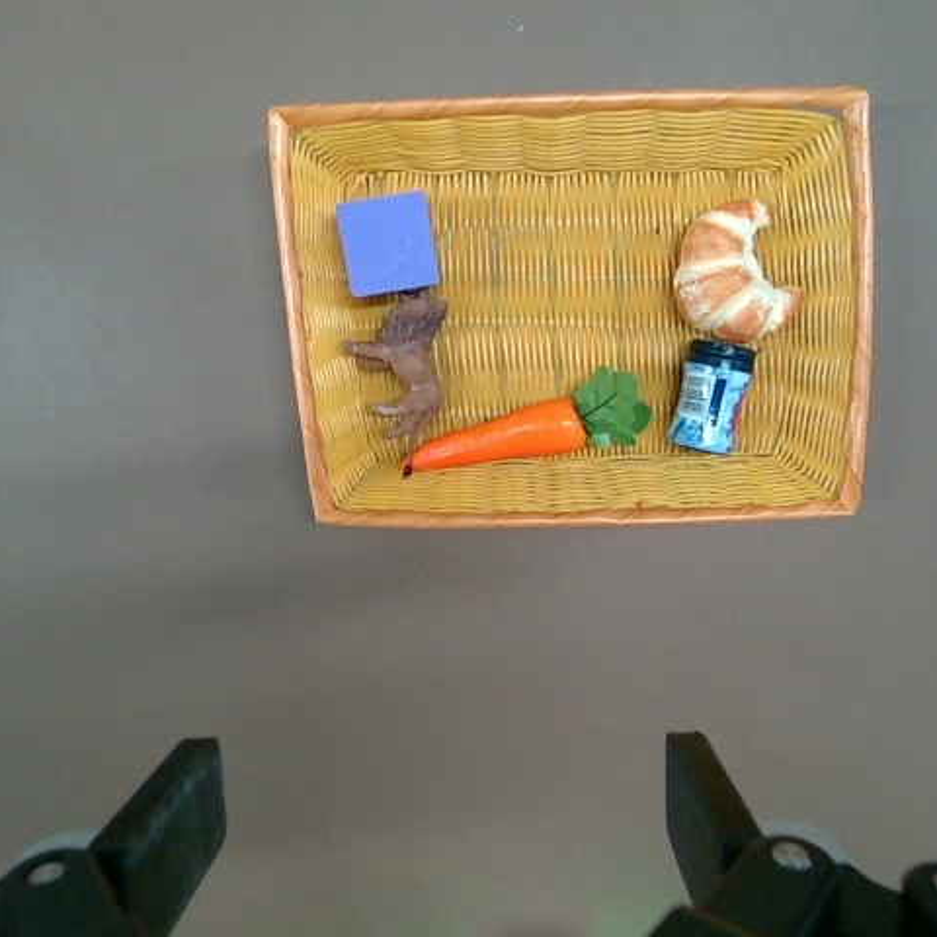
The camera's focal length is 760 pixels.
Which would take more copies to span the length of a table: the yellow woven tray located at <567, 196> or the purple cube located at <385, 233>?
the purple cube
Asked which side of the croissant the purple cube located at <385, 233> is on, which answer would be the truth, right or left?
left
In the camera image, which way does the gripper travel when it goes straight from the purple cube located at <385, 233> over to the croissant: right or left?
right
